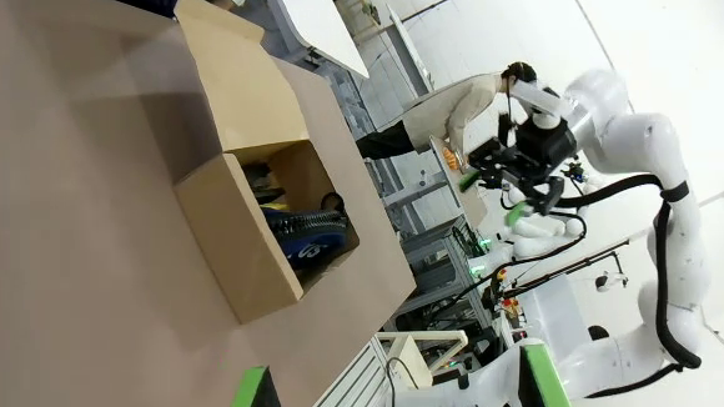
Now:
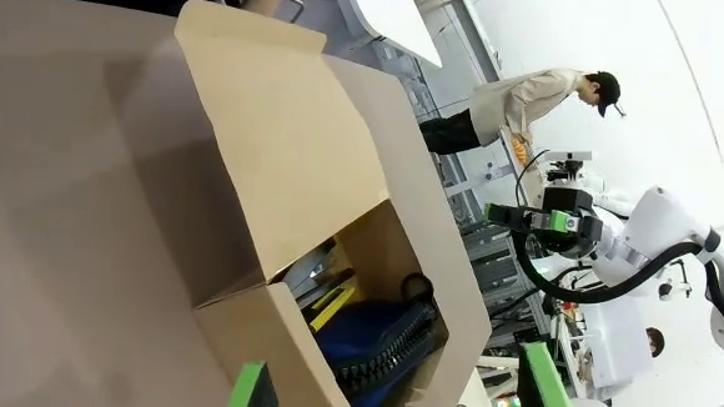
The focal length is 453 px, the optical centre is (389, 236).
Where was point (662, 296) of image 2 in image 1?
[598, 287]
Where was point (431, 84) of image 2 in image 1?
[370, 109]
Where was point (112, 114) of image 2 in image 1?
[126, 66]
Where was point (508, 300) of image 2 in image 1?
[449, 298]
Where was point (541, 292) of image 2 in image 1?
[479, 288]
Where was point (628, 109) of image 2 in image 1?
hidden
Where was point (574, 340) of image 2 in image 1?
[515, 332]
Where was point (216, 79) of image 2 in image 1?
[196, 39]
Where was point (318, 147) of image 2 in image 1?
[257, 92]
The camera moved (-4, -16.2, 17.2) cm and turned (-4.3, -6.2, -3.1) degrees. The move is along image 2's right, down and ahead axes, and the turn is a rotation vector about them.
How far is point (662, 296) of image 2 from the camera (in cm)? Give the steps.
Same point in image 1: (598, 287)
Lens distortion: too large to triangulate
Depth ≈ 248.5 cm
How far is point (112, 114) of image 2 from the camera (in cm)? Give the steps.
Same point in image 1: (126, 66)
Lens distortion: too large to triangulate
Depth ≈ 30.1 cm
